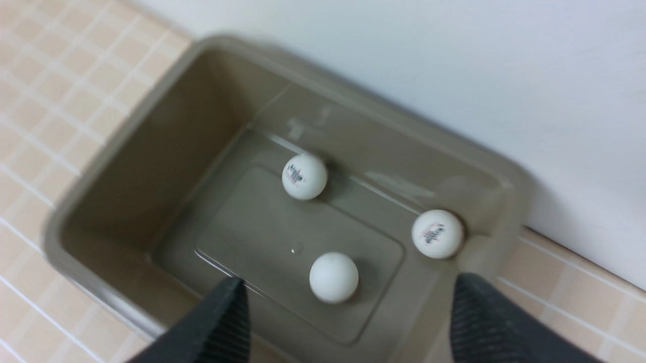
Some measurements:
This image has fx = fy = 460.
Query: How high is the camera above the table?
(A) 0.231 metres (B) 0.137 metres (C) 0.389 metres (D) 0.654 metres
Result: (C)
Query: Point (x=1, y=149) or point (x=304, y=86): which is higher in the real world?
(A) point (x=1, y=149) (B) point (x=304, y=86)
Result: (B)
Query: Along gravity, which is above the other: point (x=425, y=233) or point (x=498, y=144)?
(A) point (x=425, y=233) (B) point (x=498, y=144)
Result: (B)
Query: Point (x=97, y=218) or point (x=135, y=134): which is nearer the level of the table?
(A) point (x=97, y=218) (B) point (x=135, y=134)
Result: (A)
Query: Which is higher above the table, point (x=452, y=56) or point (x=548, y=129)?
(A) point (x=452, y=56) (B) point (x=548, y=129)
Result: (A)
